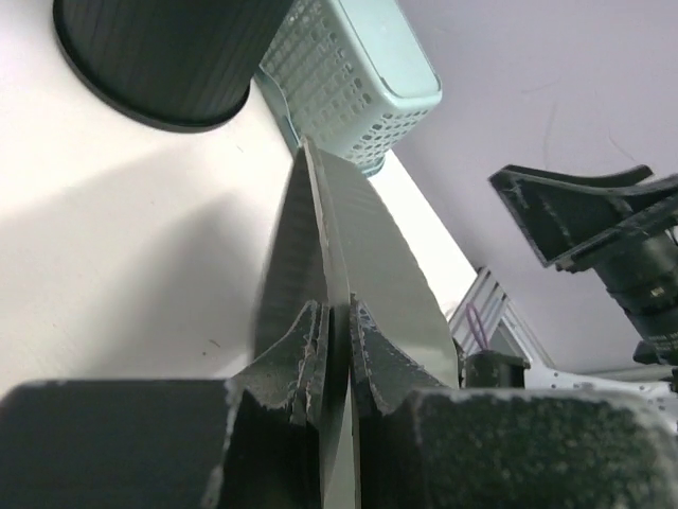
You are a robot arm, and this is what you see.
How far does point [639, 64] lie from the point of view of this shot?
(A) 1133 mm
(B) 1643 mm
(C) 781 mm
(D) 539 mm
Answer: (D)
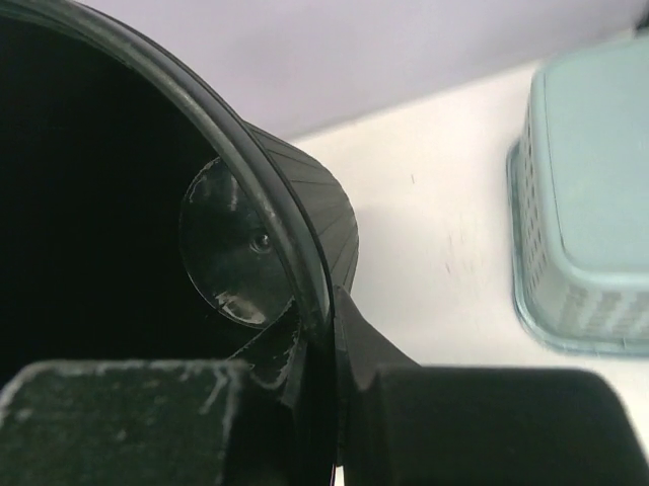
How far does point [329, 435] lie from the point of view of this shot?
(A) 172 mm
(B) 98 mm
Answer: (B)
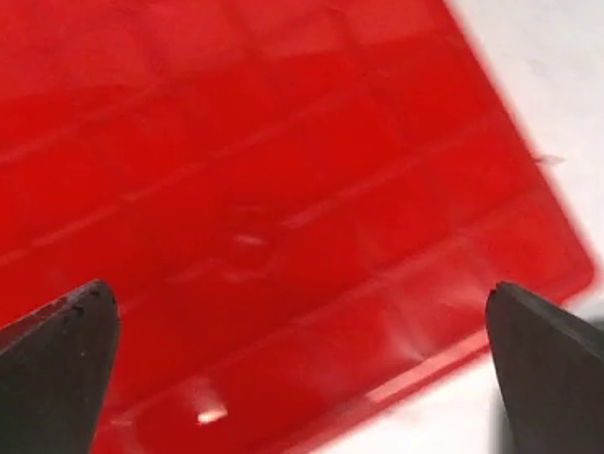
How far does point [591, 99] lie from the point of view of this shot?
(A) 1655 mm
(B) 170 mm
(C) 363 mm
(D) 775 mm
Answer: (C)
